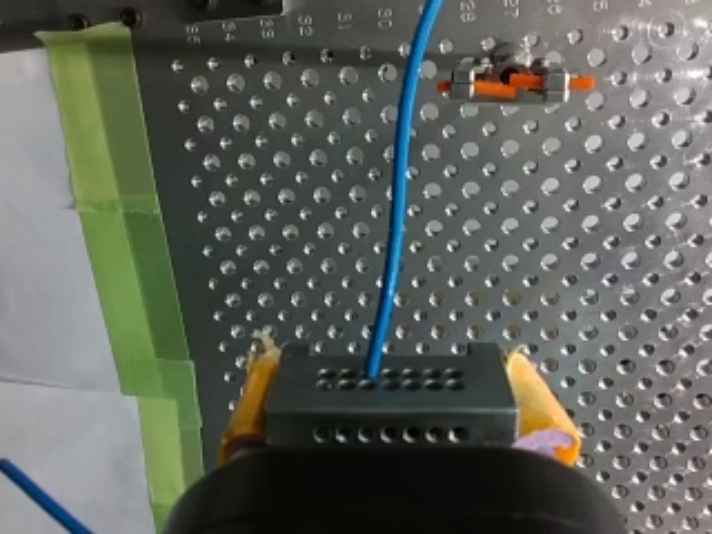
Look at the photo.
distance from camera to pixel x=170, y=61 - 35.7 cm
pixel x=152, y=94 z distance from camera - 36.4 cm
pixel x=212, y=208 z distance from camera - 37.8 cm
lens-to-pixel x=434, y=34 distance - 32.6 cm
